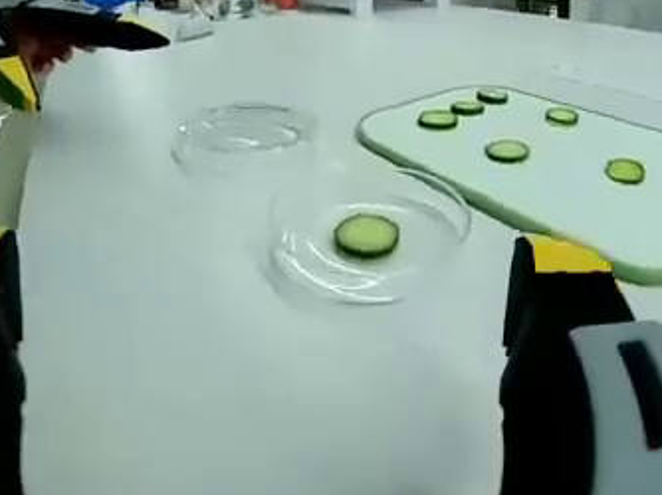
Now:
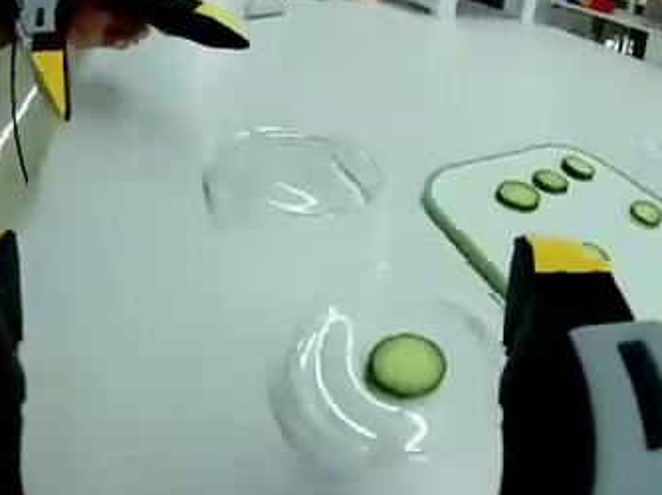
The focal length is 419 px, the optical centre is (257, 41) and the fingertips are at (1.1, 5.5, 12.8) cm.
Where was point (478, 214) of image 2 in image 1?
[404, 137]
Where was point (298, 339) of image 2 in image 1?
[274, 233]
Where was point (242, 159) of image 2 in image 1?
[201, 126]
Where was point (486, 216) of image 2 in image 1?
[410, 137]
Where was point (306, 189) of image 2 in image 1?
[259, 138]
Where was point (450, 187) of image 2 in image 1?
[378, 123]
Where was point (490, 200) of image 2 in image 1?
[413, 126]
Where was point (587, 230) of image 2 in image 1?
[505, 136]
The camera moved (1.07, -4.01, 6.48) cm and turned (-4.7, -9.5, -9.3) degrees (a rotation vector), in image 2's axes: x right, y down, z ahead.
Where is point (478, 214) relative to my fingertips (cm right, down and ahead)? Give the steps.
Match in image 1: (404, 137)
Lens distortion: too large to triangulate
Depth by eye ~ 22.0 cm
Right of the camera ~ 13.9 cm
Down from the camera ~ 10.9 cm
Offset = (right, down, depth) - fingertips = (13.9, 10.9, 22.0) - (1.1, 5.5, 12.8) = (12.8, 5.4, 9.2) cm
Is that point where the fingertips would close? no
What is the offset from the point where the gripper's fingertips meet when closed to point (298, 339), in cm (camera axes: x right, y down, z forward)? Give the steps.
Match in image 1: (274, 233)
Lens distortion: too large to triangulate
Depth by eye ~ 14.4 cm
Right of the camera ~ 1.7 cm
Down from the camera ~ 12.7 cm
Offset = (right, down, depth) - fingertips = (1.7, 12.7, 14.4) - (1.1, 5.5, 12.8) = (0.6, 7.2, 1.6) cm
Is that point where the fingertips would close? no
